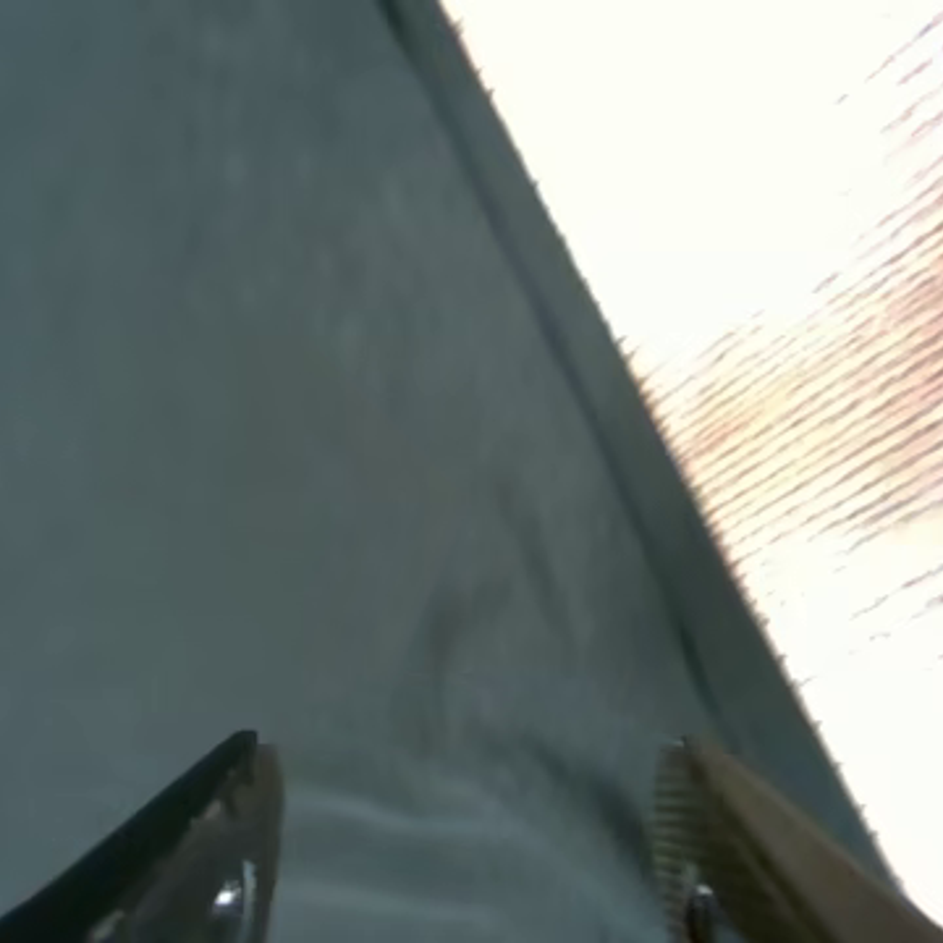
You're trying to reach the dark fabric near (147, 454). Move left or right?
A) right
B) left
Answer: B
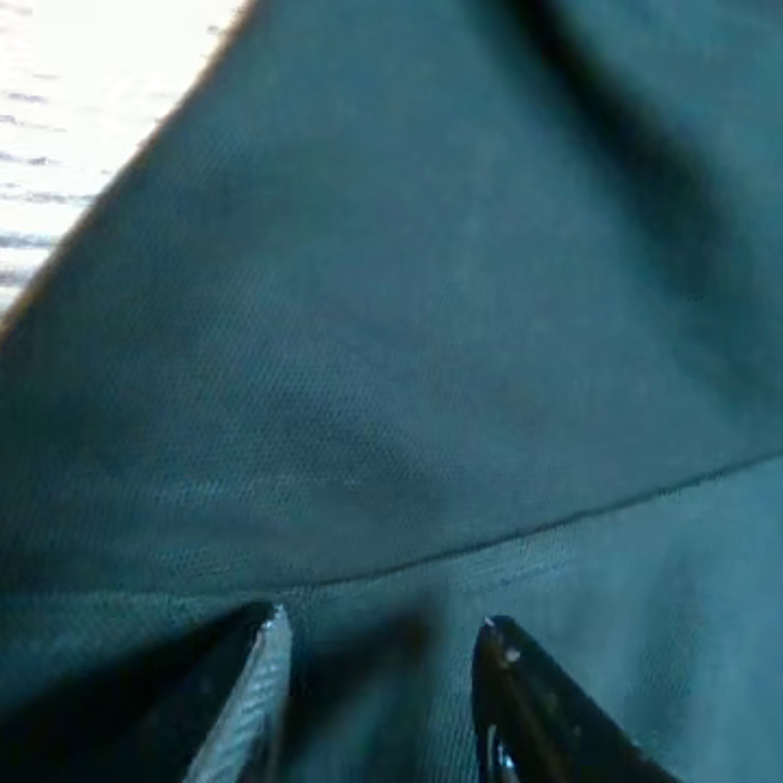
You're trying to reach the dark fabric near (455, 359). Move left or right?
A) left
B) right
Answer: B
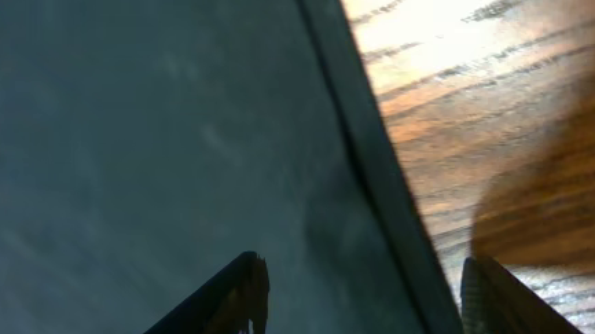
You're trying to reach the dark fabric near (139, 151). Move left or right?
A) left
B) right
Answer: A
